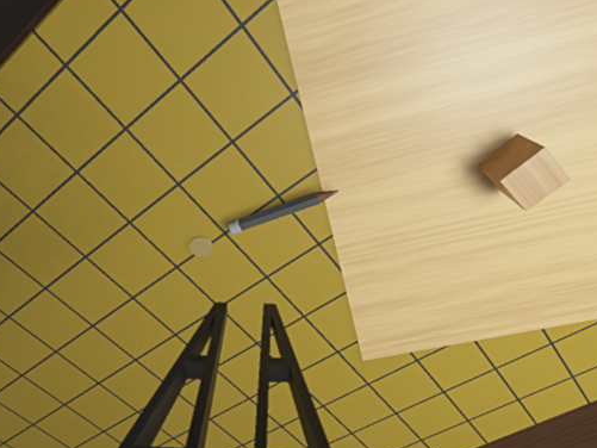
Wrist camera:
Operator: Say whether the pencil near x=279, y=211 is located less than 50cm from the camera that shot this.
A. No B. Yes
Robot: B
